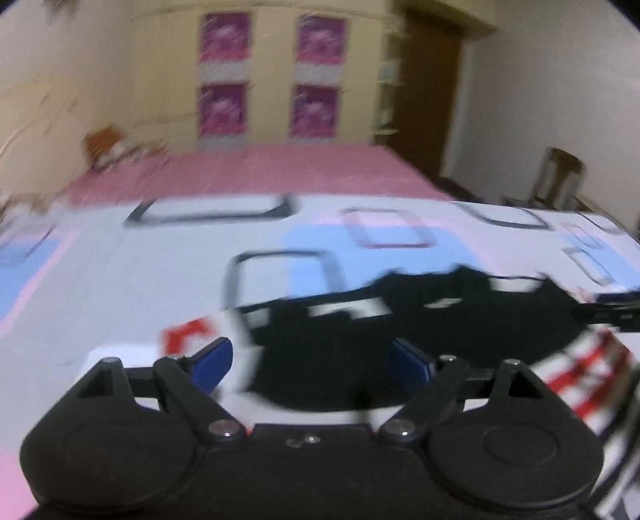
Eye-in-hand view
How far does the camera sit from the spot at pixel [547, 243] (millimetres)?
~427 millimetres

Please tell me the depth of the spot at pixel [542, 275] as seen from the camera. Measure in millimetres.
~333 millimetres

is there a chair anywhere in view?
Yes, there's a wooden chair on the right side of the room.

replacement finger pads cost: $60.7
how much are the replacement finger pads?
$60.7

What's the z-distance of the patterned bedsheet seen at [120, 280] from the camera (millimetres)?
~252 millimetres

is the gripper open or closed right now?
It's open, with its two fingers apart.

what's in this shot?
A bedroom seen past a black gripper, with a dark garment on a patterned bedsheet and a pink-covered surface behind it.

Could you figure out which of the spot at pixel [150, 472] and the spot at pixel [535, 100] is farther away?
the spot at pixel [535, 100]

